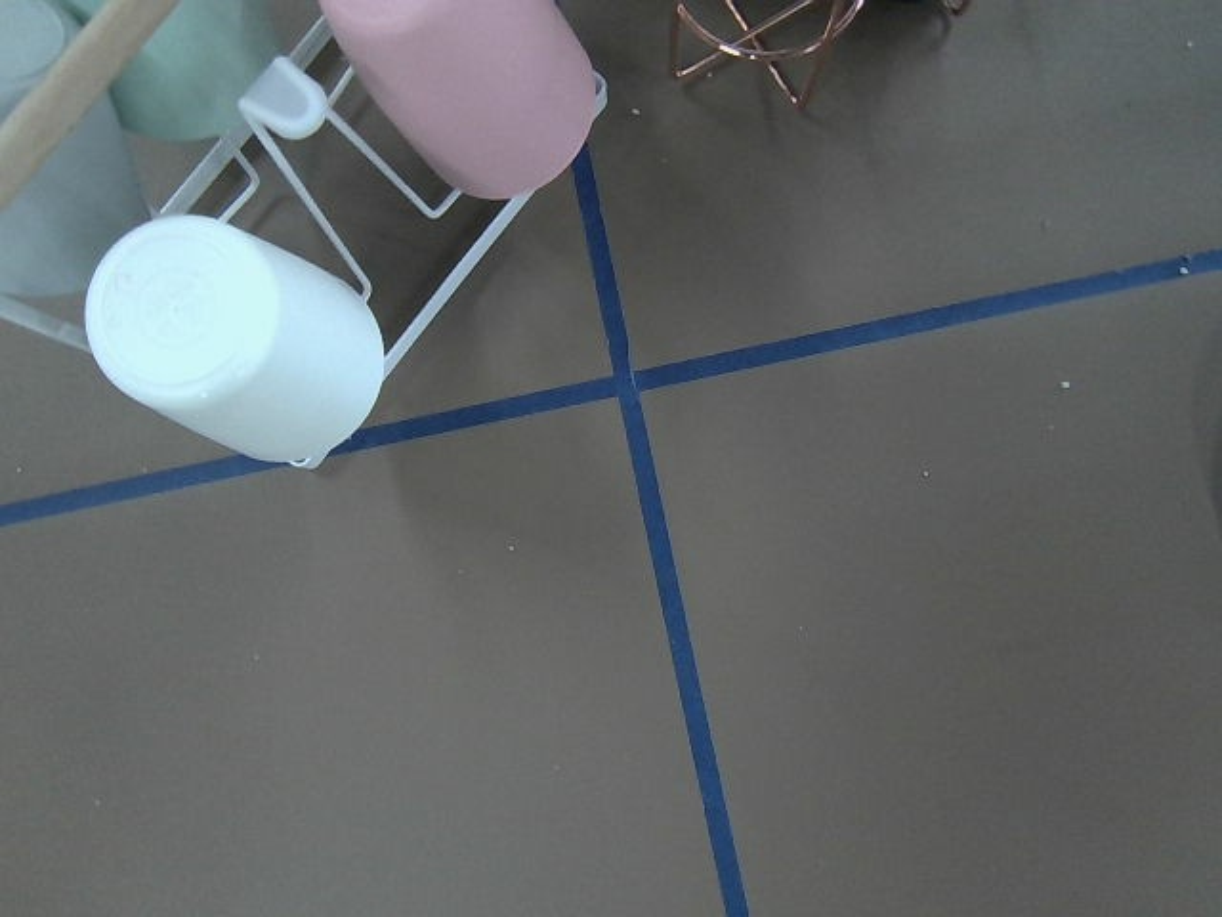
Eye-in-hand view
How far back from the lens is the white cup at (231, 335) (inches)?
The camera is 10.0 in from the white cup at (231, 335).
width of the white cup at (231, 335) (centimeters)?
roughly 6.2 cm
